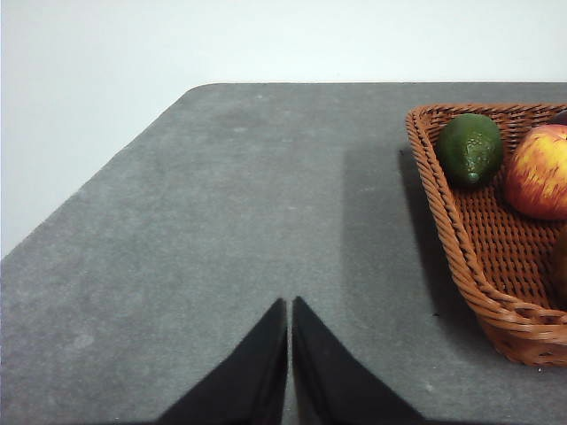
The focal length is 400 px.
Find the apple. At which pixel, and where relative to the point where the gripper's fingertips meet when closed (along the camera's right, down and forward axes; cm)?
(540,171), offset (18.2, -6.0, 17.2)

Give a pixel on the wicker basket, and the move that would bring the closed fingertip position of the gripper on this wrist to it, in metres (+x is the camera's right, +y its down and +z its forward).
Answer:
(461,240), offset (0.098, -0.014, 0.111)

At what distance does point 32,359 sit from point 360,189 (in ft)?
0.966

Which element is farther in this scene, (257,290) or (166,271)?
(166,271)

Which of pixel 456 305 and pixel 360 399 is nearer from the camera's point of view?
pixel 360 399

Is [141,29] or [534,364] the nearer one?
[534,364]

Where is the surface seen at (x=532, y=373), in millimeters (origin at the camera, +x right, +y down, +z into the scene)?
(136, 90, 227)

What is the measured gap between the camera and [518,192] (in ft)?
1.030

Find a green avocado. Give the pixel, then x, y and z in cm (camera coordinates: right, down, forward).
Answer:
(469,147), at (15.3, -5.6, 34.4)

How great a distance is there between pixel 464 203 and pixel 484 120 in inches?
3.06

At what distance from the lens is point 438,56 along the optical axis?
0.656m

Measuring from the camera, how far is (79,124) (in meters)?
0.788

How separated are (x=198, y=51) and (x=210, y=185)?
1.237ft

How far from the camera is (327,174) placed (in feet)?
1.397

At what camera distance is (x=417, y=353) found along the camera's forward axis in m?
0.241

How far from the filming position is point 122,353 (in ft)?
0.812

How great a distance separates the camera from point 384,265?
12.02 inches

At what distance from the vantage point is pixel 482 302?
19.6 cm

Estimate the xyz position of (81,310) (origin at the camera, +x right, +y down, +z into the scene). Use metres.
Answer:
(-0.144, 0.067, 0.278)

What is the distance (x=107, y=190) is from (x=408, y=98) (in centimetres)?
44.7
